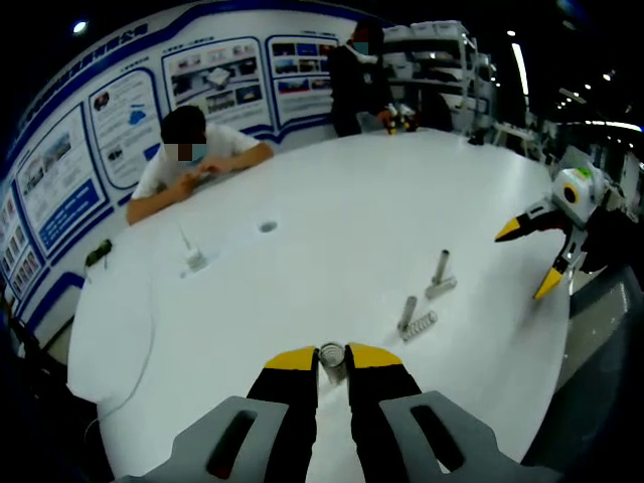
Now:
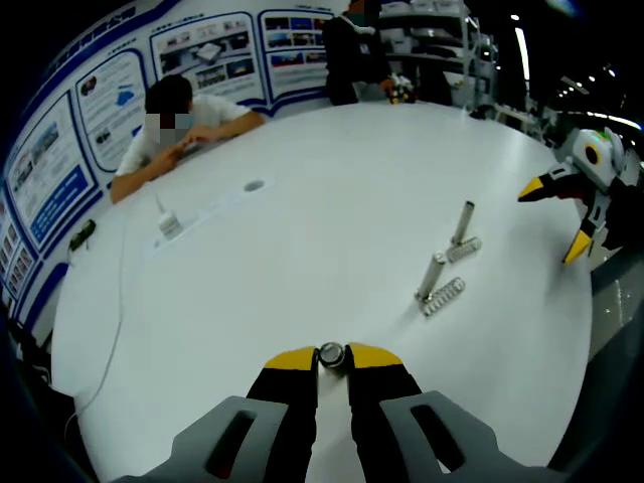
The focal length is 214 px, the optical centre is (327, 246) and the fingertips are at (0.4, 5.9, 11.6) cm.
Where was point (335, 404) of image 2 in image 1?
[336, 403]
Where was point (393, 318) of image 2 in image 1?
[379, 342]
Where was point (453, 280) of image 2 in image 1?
[428, 313]
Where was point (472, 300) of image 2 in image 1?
[445, 330]
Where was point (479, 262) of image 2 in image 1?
[454, 298]
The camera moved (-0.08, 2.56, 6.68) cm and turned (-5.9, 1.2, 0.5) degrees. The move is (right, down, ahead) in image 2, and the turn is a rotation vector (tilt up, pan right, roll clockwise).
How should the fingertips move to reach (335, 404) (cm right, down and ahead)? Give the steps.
In image 1: (336, 403)
Lens distortion: too large to triangulate
Depth: about 12.8 cm
Right of the camera: about 0.6 cm
Down from the camera: about 11.8 cm
Offset = (right, down, depth) - fingertips = (0.6, 11.8, 12.8) - (0.4, 5.9, 11.6) = (0.2, 5.9, 1.2) cm
Between the fingers? no
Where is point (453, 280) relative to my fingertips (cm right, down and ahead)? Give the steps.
In image 1: (428, 313)
Lens distortion: too large to triangulate
Depth: about 18.4 cm
Right of the camera: about 12.5 cm
Down from the camera: about 3.4 cm
Offset = (right, down, depth) - fingertips = (12.5, 3.4, 18.4) - (0.4, 5.9, 11.6) = (12.1, -2.5, 6.8) cm
Between the fingers? no
